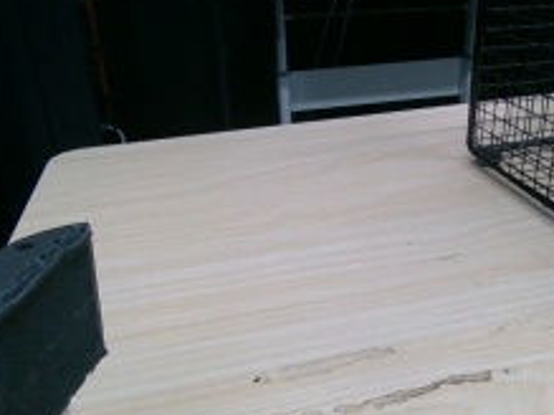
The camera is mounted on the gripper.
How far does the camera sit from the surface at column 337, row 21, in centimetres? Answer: 212 centimetres.
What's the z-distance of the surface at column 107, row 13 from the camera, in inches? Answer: 68 inches.
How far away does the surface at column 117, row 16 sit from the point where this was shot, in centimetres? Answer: 173 centimetres.
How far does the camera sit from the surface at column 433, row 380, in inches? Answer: 8 inches.
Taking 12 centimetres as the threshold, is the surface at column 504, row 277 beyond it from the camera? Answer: Yes.
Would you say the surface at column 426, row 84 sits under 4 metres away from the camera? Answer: Yes.
